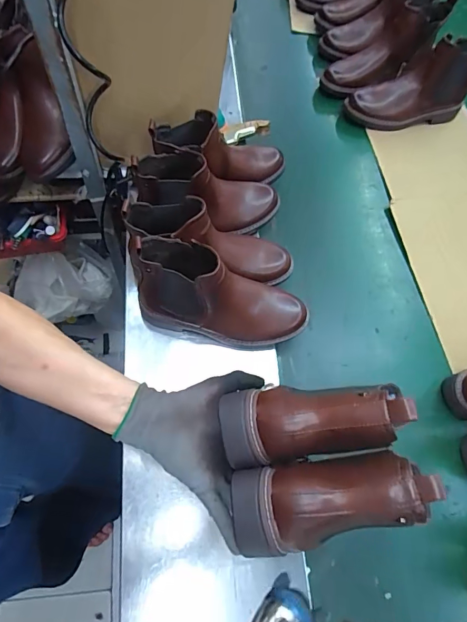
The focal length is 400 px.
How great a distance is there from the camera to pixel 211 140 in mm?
587

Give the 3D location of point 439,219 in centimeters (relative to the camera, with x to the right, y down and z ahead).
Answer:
(39.7, -17.8, 78.7)

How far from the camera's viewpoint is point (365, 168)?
2.743ft

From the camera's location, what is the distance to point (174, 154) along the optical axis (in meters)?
0.578

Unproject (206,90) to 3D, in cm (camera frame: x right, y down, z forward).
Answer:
(-5.1, -40.5, 71.2)

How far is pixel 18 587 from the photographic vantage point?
57.2 centimetres

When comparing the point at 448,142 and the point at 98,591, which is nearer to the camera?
the point at 448,142

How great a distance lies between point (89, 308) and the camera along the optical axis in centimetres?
111.2

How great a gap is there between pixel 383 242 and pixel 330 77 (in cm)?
42.8

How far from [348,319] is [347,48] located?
67.9cm

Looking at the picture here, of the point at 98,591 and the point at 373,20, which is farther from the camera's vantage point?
the point at 98,591

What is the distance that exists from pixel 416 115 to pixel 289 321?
60.6 cm

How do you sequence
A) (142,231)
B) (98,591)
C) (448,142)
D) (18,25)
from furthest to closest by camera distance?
(98,591) > (448,142) > (18,25) > (142,231)

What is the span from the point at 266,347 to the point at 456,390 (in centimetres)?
30.2

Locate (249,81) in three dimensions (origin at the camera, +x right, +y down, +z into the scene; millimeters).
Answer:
(39, -592, 1007)

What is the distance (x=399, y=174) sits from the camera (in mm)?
807

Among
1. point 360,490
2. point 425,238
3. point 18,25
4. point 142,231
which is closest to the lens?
point 360,490

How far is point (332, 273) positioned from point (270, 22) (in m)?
0.720

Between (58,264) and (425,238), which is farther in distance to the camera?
(58,264)

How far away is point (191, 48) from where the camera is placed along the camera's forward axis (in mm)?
634

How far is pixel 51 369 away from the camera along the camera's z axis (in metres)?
0.365

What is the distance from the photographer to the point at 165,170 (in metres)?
0.582

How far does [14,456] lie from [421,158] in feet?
2.925
